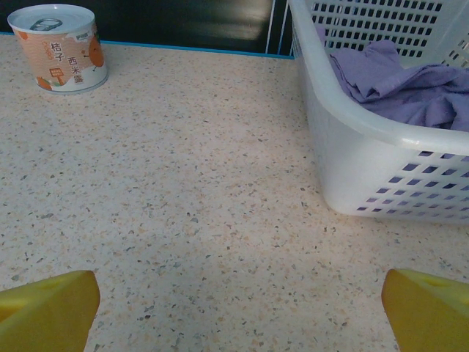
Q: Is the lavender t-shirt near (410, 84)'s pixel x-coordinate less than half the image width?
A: no
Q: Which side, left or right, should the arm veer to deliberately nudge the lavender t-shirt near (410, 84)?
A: right
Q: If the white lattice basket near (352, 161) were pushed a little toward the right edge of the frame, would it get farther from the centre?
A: yes
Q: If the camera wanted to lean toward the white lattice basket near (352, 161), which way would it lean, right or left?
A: right
